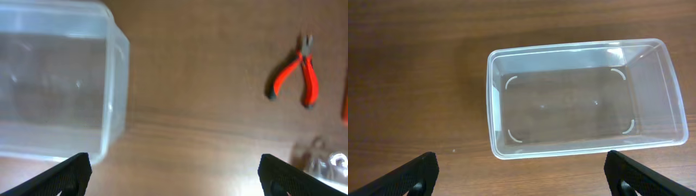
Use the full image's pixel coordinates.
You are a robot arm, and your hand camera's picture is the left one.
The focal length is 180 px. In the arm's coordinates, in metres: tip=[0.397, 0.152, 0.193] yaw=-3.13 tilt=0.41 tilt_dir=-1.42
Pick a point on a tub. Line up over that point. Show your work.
Tub: at (60, 87)
Going straight down, the gripper lands at: (180, 115)
Gap right in the picture ≈ -0.211 m
Gap up in the picture ≈ 0.048 m
Picture right, in the arm's axes = (cos(yaw), sin(yaw)) = (cos(-3.13), sin(-3.13)) = (-1.000, -0.012)
Picture up, in the arm's axes = (-sin(yaw), cos(yaw)) = (0.012, -1.000)
Move = gap right * picture right + gap up * picture up = -0.211 * (-1.000, -0.012) + 0.048 * (0.012, -1.000) = (0.212, -0.045) m
New position = tip + move = (0.397, 0.152) + (0.212, -0.045) = (0.609, 0.107) m
Length of the move = sqrt(0.212^2 + (-0.045)^2) = 0.217 m
Lined up already (within 0.02 m)? 0.217 >= 0.02, so no
